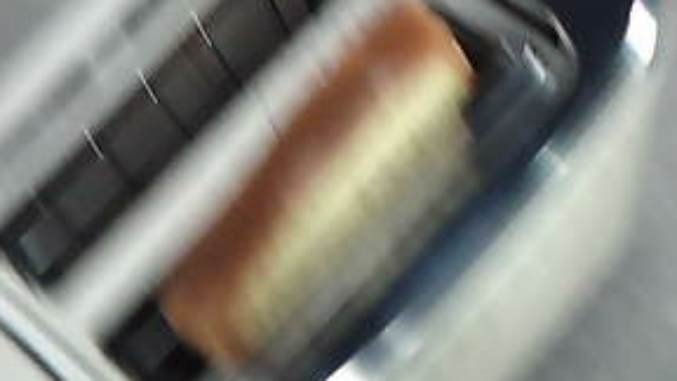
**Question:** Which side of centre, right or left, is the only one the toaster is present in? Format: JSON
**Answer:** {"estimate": "left"}

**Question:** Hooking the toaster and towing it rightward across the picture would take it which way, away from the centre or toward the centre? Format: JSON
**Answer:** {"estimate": "toward the centre"}

